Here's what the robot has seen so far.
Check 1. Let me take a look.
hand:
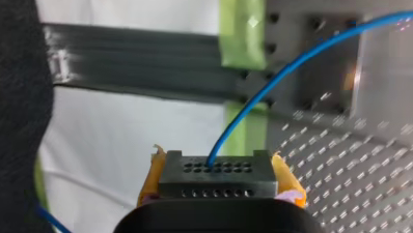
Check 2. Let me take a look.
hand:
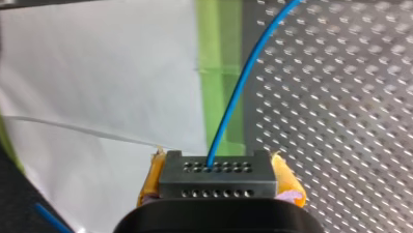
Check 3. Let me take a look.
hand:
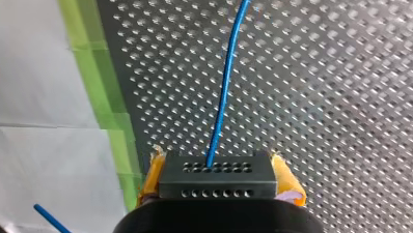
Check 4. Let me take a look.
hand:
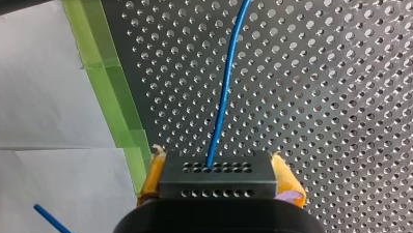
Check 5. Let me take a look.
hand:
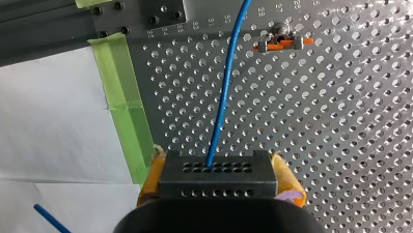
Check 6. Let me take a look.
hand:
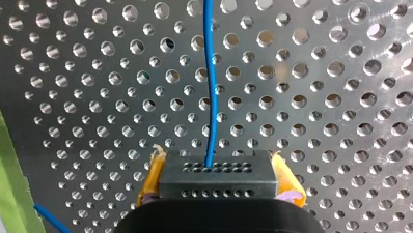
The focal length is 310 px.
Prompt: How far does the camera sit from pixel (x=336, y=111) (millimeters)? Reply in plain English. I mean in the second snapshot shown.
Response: Pixel (x=336, y=111) sits about 338 mm away.

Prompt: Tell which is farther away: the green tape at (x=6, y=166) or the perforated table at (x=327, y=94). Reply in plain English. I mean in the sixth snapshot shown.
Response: The green tape is further away.

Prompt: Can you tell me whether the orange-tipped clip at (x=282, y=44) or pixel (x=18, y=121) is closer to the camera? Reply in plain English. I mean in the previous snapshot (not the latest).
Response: That would be the orange-tipped clip at (x=282, y=44).

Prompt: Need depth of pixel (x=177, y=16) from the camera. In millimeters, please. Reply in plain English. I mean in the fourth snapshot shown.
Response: Looks like 368 mm.

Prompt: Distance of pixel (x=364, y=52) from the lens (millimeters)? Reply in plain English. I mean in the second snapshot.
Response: Depth: 304 mm.

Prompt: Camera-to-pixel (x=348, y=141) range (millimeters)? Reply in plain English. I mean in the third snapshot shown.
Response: I'd say 407 mm.

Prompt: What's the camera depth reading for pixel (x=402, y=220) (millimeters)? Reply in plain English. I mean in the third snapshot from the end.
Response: Roughly 429 mm.

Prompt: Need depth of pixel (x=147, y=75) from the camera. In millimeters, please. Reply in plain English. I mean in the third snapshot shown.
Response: Approximately 414 mm.

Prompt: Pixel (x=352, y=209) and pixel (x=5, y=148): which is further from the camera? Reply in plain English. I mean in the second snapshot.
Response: Farther: pixel (x=5, y=148)

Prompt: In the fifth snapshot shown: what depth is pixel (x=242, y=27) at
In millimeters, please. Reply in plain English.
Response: Roughly 372 mm.

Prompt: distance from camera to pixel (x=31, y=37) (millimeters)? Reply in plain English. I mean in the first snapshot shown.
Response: About 468 mm from the camera.

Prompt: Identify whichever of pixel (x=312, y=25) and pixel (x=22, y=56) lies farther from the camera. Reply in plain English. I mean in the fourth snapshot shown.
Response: My answer is pixel (x=22, y=56).

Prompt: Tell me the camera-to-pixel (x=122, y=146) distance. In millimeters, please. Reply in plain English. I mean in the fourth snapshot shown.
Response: 458 mm or so.

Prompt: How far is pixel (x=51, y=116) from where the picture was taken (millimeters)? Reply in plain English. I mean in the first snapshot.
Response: It's about 529 mm away.

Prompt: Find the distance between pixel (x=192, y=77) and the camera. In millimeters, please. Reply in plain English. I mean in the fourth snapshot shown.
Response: It's 396 mm away.

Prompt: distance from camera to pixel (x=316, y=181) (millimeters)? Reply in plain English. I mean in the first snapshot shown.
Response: Roughly 340 mm.

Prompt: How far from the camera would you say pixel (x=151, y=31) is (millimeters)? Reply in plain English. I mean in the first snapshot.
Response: It's about 389 mm away.

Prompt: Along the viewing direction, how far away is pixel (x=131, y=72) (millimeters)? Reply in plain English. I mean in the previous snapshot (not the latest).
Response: Roughly 420 mm from the viewpoint.

